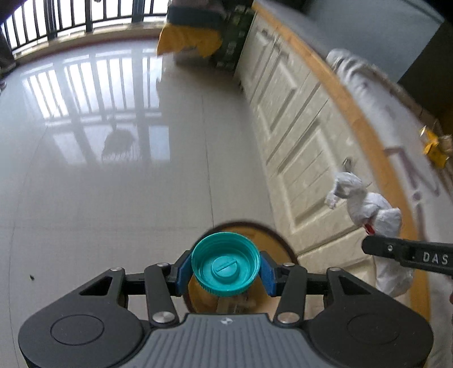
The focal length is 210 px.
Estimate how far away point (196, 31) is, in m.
0.83
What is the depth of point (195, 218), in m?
0.69
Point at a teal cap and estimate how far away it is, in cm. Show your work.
Location: (225, 264)
Endpoints: (204, 290), (245, 237)
Span in the image = √((245 − 204)² + (290 − 237)²) = 67 px
Real span ≈ 4.4 cm
Depth = focal length × real span / span in the image = 210 × 4.4 / 67 = 13.8 cm
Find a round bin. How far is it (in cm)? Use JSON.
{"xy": [286, 249], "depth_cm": 42.5}
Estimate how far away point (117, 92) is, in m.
0.87
